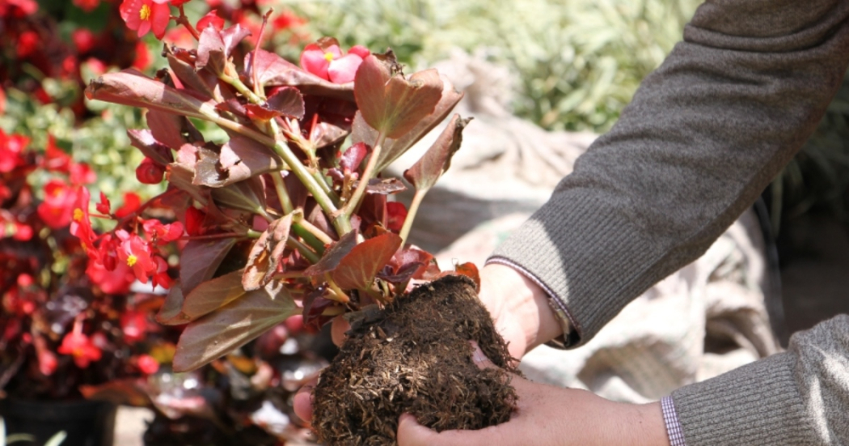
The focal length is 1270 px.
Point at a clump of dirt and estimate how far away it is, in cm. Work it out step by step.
Pixel: (416, 369)
Opposite edges: (312, 416), (497, 333)
Span in pixels = √((497 - 312)² + (416 - 333)²) = 203 px
Real span ≈ 12.0 cm
Distance from the camera = focal length · real span / span in pixels = 1270 · 12.0 / 203 = 75.1 cm
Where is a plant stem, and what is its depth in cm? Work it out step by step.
Pixel: (291, 163)
Opposite edges: (203, 107), (351, 226)
Span in pixels = √((351 - 203)² + (226 - 107)²) = 190 px
Real span ≈ 11.3 cm
Distance from the camera = focal length · real span / span in pixels = 1270 · 11.3 / 190 = 75.5 cm
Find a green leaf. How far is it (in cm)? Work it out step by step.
Pixel: (233, 325)
Opposite edges: (173, 363), (289, 295)
Span in pixels = √((289 - 173)² + (363 - 295)²) = 134 px
Real span ≈ 8.1 cm
Distance from the camera = focal length · real span / span in pixels = 1270 · 8.1 / 134 = 76.8 cm
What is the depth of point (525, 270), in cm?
90.2
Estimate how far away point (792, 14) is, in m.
0.89
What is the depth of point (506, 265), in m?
0.91
